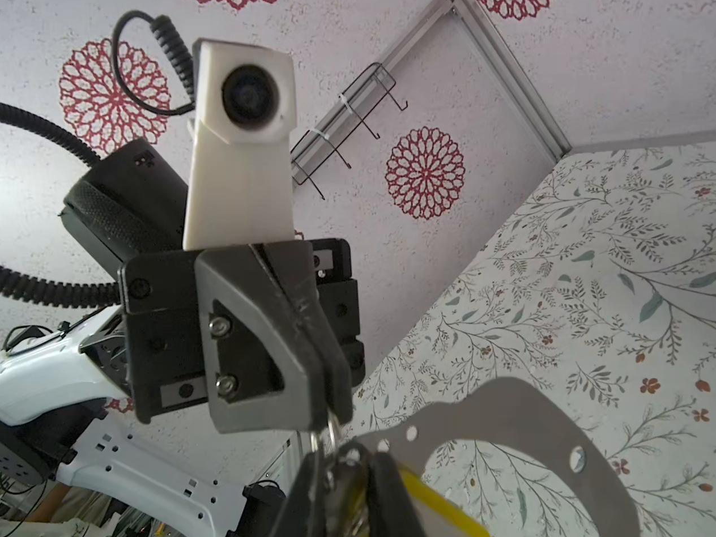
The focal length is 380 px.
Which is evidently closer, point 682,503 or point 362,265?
point 682,503

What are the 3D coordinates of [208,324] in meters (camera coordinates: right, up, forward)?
(-0.055, -0.019, 0.140)

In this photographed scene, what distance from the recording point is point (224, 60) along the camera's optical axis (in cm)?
13.1

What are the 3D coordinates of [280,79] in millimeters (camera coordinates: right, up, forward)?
(-29, 67, 140)

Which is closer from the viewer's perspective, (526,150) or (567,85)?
(567,85)

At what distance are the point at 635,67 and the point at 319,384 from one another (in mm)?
694

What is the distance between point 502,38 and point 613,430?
2.122ft

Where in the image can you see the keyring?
(544, 414)

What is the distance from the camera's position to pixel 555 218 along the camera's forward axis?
2.108ft

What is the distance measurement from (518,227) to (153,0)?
2.347 feet

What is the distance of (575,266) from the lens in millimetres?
540

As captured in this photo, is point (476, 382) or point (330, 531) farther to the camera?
point (476, 382)

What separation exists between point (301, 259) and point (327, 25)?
654mm

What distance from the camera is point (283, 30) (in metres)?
0.647

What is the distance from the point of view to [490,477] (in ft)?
1.401

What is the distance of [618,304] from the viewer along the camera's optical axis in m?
0.452

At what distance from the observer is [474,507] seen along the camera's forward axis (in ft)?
1.369

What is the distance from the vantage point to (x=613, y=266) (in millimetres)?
492
